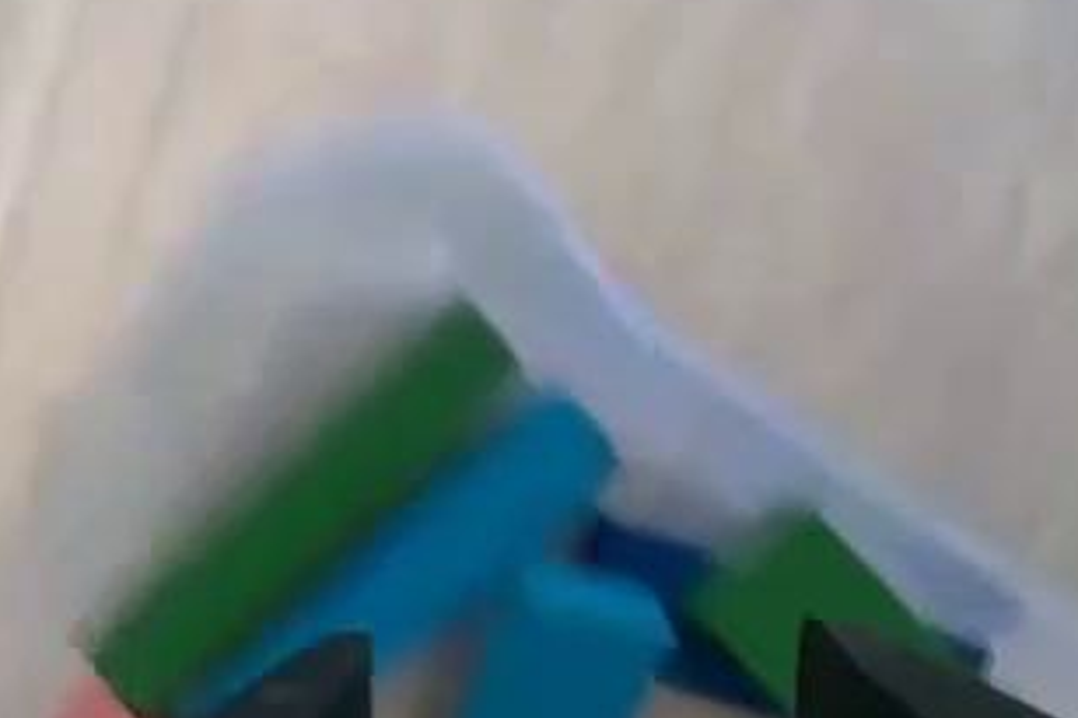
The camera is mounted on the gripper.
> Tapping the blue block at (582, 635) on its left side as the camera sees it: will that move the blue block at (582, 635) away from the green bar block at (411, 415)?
yes
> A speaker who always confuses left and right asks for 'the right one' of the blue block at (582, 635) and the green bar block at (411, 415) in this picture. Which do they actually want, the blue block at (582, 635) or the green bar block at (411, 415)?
the green bar block
